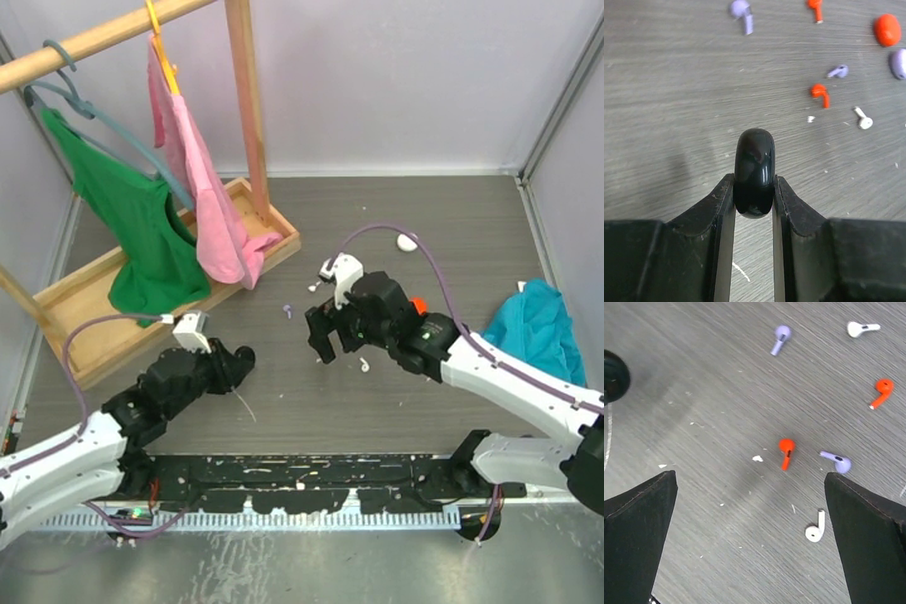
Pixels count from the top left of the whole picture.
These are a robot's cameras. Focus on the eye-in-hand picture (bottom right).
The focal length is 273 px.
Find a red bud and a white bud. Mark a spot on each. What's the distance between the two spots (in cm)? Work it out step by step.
Red bud: at (882, 390), depth ≈ 27.4 cm
White bud: at (859, 329), depth ≈ 27.5 cm
Offset across the image ≈ 6.7 cm
Depth offset = 27.5 − 27.4 = 0.1 cm
Total distance = √(offset across the image² + depth offset²) = √(6.7² + 0.1²) = 6.7 cm
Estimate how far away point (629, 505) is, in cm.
9.7
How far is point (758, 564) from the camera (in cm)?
28.7
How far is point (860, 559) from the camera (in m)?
0.100
